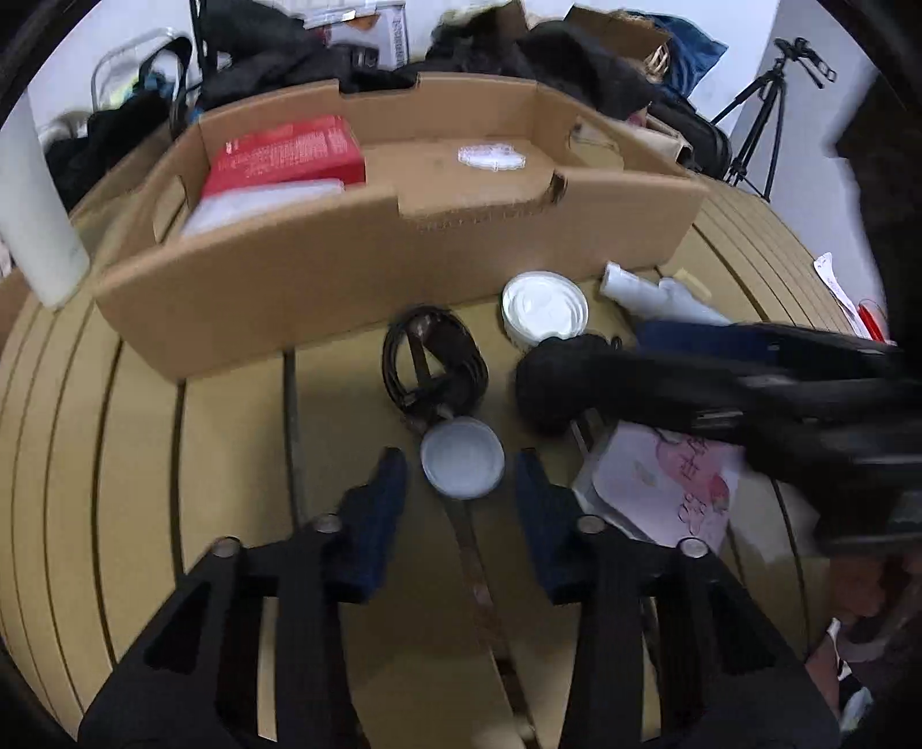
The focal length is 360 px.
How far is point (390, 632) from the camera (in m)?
0.093
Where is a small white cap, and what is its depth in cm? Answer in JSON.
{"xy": [462, 456], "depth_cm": 12.2}
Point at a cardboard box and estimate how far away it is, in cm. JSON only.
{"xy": [439, 230], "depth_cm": 12.6}
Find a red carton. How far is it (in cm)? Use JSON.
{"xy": [312, 149], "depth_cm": 18.3}
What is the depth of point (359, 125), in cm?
23.9
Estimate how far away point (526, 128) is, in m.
0.291
